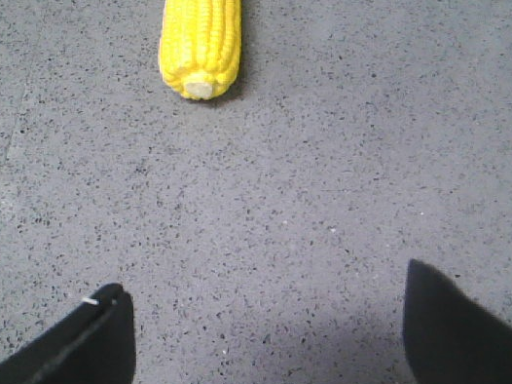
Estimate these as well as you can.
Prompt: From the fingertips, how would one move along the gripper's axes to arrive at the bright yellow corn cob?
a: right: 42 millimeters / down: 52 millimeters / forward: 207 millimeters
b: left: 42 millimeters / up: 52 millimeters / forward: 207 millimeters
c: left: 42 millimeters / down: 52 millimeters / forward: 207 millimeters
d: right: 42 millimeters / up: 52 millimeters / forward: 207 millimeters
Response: b

